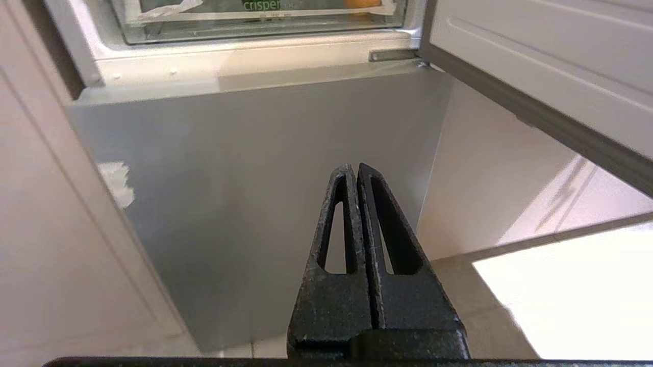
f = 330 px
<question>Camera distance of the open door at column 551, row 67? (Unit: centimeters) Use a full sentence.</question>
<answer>From where the picture was taken, the open door at column 551, row 67 is about 32.8 cm away.</answer>
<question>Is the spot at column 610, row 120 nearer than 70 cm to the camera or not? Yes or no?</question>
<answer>Yes</answer>
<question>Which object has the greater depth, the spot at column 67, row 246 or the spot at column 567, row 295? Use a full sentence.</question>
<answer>From the camera's viewpoint, the farther of the spot at column 67, row 246 and the spot at column 567, row 295 is the spot at column 567, row 295.</answer>
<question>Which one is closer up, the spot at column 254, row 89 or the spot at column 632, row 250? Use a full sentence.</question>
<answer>In this photo, of the spot at column 254, row 89 and the spot at column 632, row 250, the one closer to the camera is the spot at column 254, row 89.</answer>
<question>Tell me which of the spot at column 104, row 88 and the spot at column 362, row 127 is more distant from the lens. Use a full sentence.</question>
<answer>From the camera's viewpoint, the farther of the spot at column 104, row 88 and the spot at column 362, row 127 is the spot at column 362, row 127.</answer>
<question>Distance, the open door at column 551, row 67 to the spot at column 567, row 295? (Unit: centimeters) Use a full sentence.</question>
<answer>The distance of the open door at column 551, row 67 from the spot at column 567, row 295 is about 113.2 cm.</answer>
